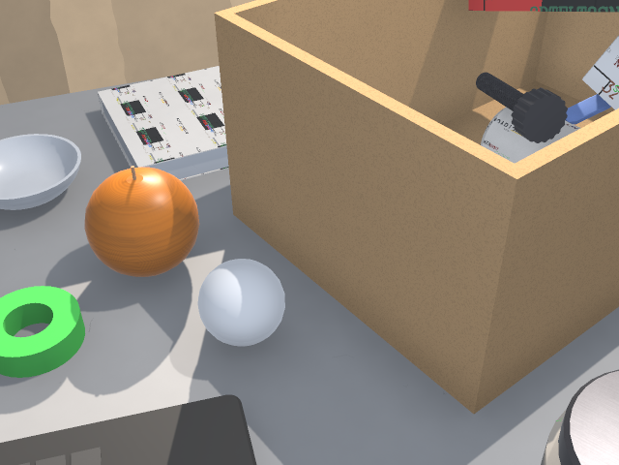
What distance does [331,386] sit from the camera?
1.569 feet

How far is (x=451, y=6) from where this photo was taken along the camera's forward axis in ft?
2.139

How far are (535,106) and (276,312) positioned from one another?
9.74 inches

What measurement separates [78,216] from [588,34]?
1.620 ft

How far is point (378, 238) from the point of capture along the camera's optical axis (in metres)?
0.466

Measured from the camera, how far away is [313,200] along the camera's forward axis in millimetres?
510

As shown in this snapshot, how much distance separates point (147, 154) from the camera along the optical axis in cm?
65.1

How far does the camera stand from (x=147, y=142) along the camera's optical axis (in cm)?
66.6

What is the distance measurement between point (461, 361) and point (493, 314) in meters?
0.051

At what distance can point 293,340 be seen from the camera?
20.06 inches

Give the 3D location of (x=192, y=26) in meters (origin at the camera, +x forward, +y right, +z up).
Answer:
(0.980, -0.150, 0.264)

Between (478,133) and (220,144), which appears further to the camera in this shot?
(478,133)

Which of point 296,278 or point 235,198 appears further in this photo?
point 235,198

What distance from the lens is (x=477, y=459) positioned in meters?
0.434

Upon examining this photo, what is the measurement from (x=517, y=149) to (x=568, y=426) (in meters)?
0.340

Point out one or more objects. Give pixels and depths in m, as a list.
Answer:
- bowl (36, 170): 0.669 m

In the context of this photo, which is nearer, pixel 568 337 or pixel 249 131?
pixel 568 337

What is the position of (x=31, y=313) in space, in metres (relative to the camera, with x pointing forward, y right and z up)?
(0.519, -0.189, -0.055)
